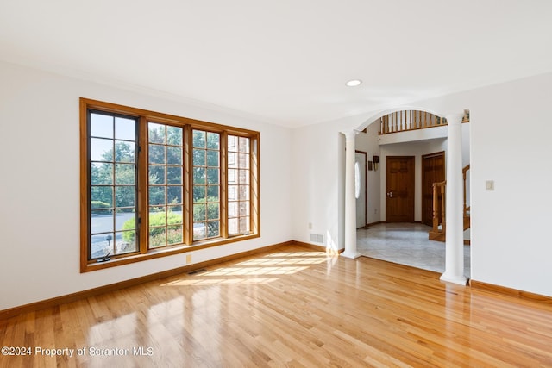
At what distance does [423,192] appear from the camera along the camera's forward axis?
7.98 meters

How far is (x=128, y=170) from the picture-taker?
3.39m

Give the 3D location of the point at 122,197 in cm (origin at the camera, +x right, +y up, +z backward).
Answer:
(-205, -18, -334)

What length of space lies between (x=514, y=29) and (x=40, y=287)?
5143 millimetres

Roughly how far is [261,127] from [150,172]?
222cm

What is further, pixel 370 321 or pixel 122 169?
pixel 122 169

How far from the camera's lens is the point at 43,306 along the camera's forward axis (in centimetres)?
268

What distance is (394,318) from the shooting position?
8.16 ft

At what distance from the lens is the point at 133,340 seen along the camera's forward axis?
2158mm

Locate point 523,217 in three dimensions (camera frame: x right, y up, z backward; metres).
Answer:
(2.87, -0.39, -2.92)

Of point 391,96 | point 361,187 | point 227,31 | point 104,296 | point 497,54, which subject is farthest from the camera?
point 361,187

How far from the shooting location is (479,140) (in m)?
3.21

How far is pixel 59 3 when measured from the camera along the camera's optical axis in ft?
5.82

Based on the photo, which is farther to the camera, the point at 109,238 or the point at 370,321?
the point at 109,238

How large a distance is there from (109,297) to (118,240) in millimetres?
699

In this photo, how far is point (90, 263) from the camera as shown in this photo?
10.00 feet

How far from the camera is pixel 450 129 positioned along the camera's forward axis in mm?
3504

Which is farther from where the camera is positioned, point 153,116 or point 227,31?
point 153,116

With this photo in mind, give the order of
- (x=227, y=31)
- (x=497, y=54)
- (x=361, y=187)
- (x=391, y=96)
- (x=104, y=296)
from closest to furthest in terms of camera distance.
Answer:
(x=227, y=31) < (x=497, y=54) < (x=104, y=296) < (x=391, y=96) < (x=361, y=187)

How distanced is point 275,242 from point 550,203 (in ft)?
13.1

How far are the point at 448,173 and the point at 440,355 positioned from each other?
8.04 ft

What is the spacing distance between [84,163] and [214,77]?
6.01 ft

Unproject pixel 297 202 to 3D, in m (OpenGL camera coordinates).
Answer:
(0.47, -0.41, -5.41)
